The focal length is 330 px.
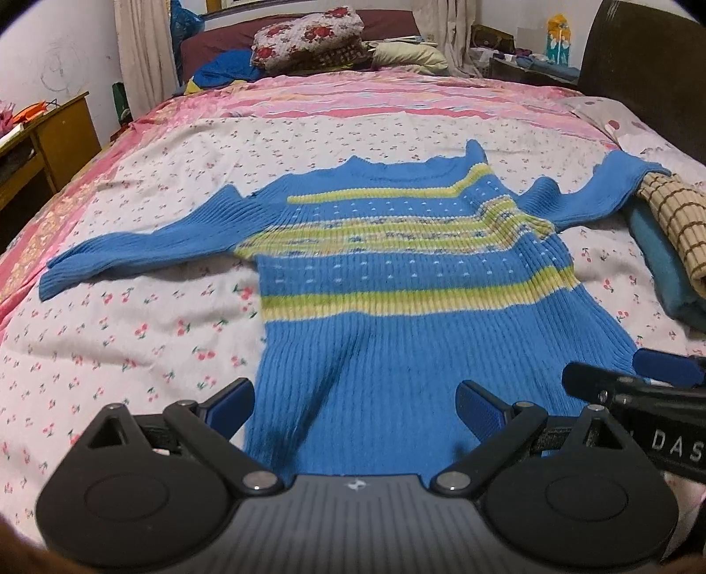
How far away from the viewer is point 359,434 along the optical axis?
0.657 ft

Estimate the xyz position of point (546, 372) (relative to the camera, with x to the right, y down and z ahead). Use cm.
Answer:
(13.9, 4.8, 21.0)

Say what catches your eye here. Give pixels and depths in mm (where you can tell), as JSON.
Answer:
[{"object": "wooden desk", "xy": [48, 141]}, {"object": "small blue ribbed sweater", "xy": [397, 282], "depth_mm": 270}, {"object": "dark headboard", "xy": [652, 74]}, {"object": "cherry-print sheet", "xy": [110, 335], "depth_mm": 244}]

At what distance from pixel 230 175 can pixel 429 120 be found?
0.419 metres

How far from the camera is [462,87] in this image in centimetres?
83.0

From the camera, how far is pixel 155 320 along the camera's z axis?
0.859 feet

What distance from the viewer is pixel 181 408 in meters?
0.088

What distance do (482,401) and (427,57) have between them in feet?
5.969

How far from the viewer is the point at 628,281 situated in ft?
0.932

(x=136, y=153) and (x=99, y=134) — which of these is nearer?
(x=136, y=153)

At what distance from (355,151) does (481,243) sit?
11.15 inches

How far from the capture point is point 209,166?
0.432m

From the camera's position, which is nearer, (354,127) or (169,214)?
(169,214)

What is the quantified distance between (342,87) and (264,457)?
97.2cm

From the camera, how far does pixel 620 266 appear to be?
28.7 cm

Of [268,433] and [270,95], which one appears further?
[270,95]

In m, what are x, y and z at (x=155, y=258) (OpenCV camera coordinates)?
(-0.196, -0.047, 0.276)

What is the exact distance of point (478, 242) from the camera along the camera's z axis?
0.304 meters
